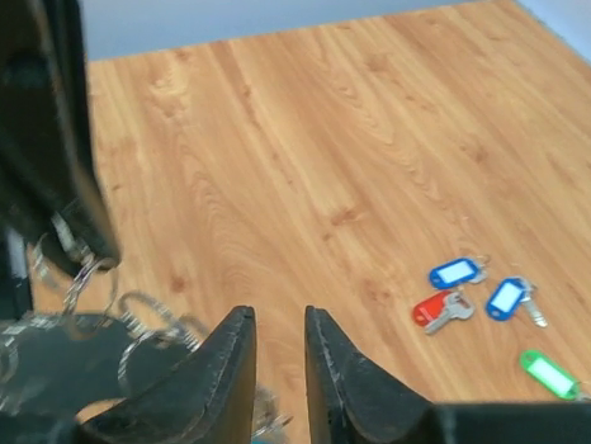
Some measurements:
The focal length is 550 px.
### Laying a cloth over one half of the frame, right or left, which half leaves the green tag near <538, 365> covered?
right

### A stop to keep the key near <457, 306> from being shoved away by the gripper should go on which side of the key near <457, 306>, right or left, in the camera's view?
right

